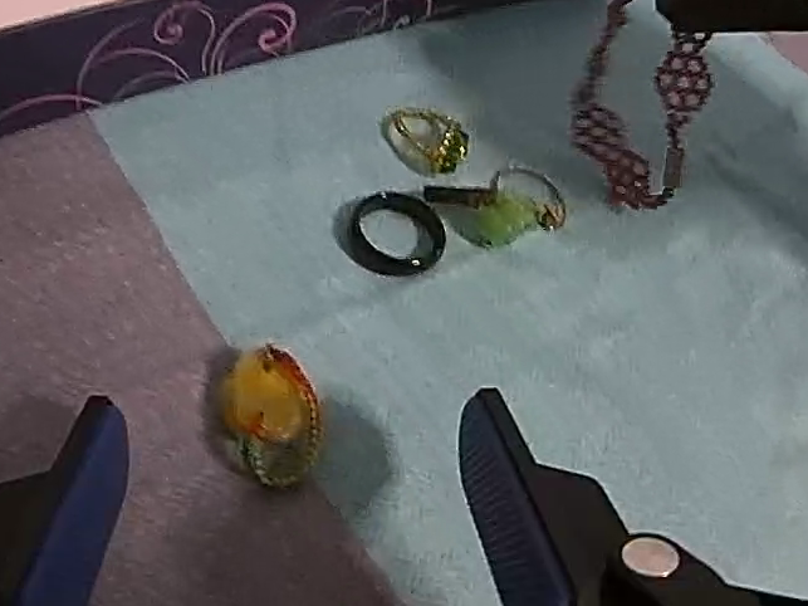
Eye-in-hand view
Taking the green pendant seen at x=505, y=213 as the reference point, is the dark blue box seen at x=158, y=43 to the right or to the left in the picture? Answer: left
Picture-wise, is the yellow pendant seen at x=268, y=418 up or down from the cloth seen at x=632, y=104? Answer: down
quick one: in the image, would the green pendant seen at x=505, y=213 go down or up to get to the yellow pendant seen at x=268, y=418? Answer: down
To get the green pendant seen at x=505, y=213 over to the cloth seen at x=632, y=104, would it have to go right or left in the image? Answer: right
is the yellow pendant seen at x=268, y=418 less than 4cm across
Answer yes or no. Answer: yes
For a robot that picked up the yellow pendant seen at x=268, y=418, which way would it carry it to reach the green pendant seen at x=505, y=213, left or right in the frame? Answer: right
